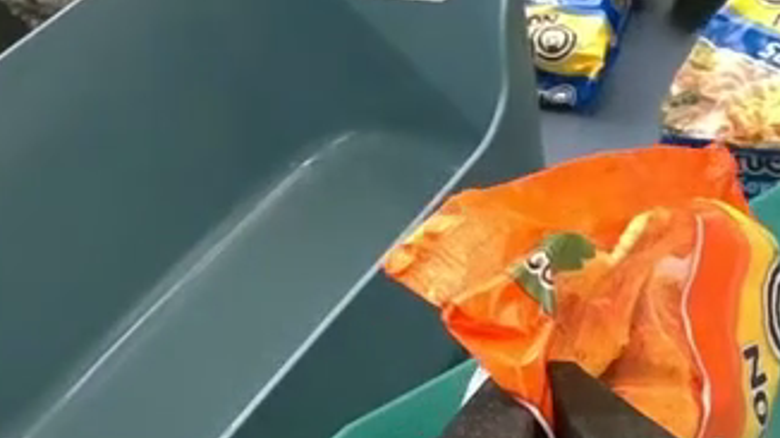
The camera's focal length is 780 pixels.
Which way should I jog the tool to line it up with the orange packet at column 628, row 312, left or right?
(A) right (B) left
A
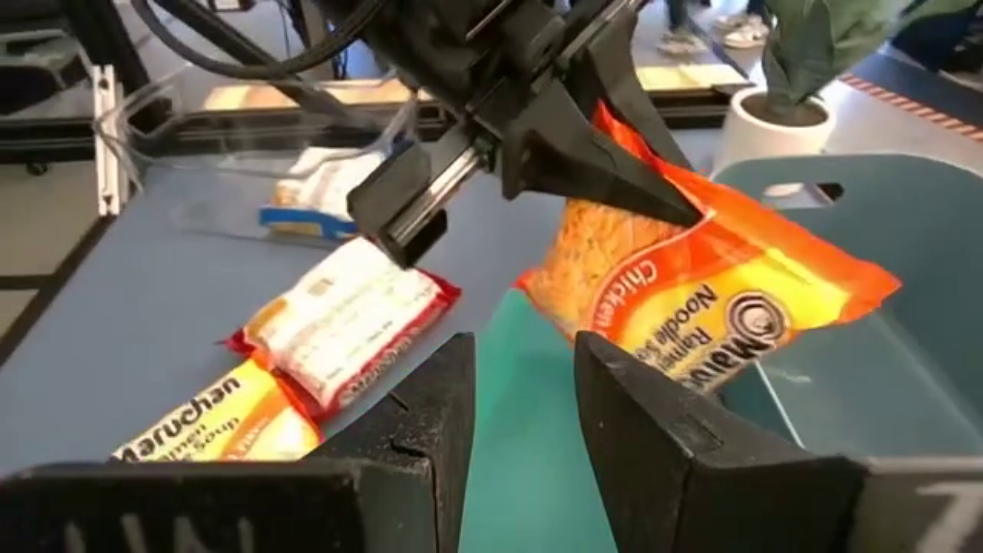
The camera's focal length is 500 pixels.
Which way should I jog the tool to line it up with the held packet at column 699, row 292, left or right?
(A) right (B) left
A
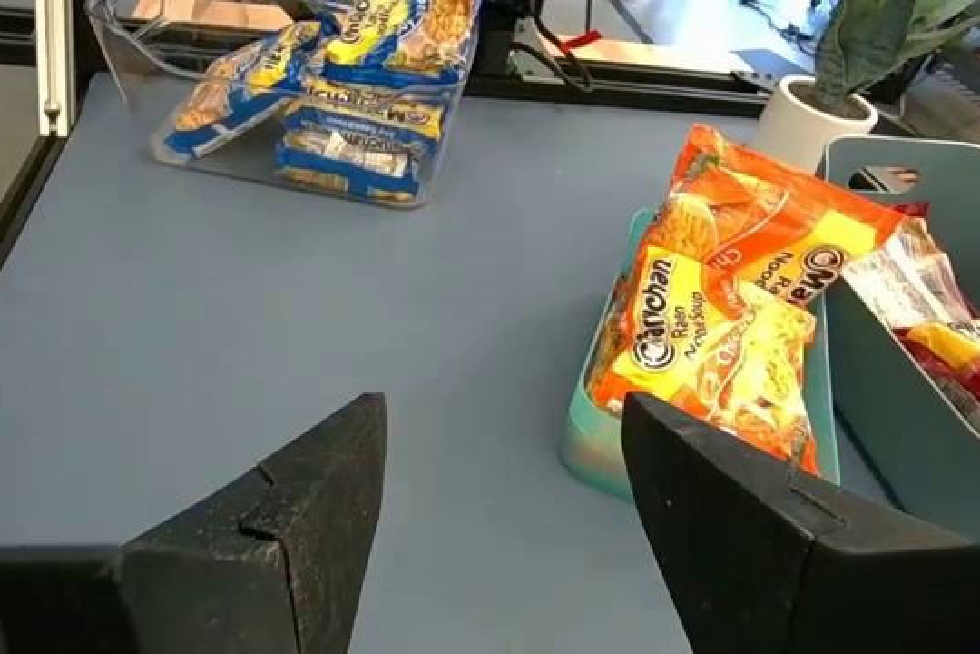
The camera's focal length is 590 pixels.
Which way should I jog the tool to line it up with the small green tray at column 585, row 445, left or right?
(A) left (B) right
B
